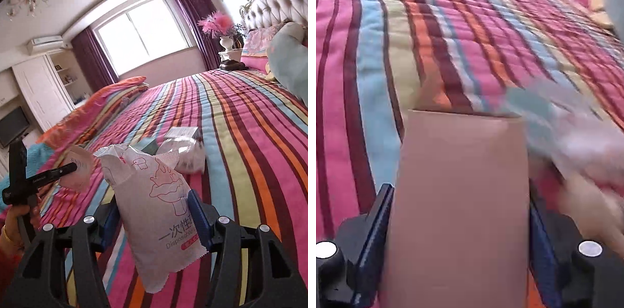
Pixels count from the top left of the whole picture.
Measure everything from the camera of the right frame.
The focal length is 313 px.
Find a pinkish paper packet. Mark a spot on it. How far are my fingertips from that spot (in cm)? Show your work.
Where the fingertips would meet: pixel (455, 198), depth ≈ 13.1 cm
Pinkish paper packet: pixel (457, 224), depth ≈ 9.4 cm
Ahead = object depth - fingertip depth = 9.4 - 13.1 = -3.7 cm
Right of the fingertips ≈ 0.1 cm
Down from the fingertips ≈ -0.1 cm
Straight-line distance = √(ahead² + right² + down²) = √((-3.7)² + 0.1² + (-0.1)²) = 3.7 cm
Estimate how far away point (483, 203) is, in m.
0.097
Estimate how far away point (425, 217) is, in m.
0.095
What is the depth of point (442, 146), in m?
0.106
